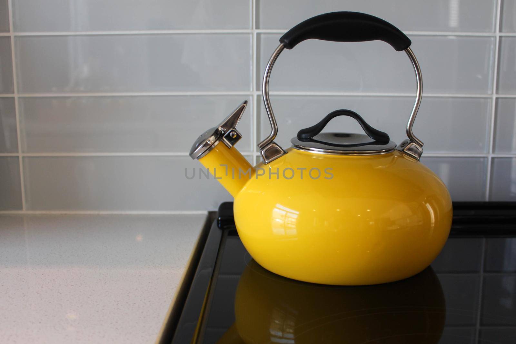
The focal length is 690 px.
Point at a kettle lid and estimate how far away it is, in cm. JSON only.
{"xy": [343, 139], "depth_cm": 63.8}
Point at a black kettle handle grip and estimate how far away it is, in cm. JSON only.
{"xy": [345, 30], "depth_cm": 61.9}
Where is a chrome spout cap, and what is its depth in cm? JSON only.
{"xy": [219, 134], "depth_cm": 62.7}
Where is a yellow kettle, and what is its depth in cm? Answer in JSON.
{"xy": [334, 185], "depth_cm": 59.1}
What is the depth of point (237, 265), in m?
0.670
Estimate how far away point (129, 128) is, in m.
0.821
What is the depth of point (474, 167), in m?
0.836
